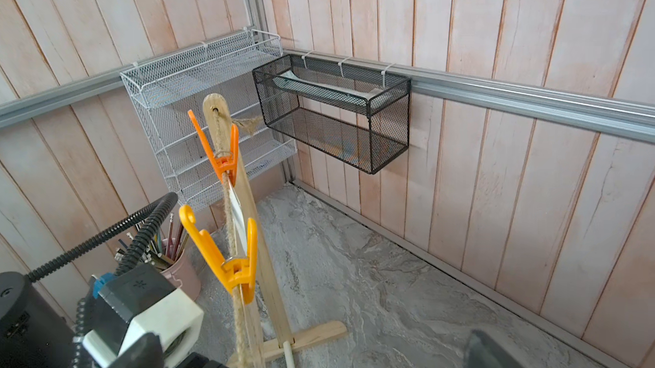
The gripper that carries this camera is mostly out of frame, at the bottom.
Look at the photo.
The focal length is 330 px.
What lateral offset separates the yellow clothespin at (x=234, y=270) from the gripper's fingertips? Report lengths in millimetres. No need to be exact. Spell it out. Left by forty-nine millimetres.
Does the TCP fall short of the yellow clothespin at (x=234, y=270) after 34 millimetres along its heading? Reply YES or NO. YES.
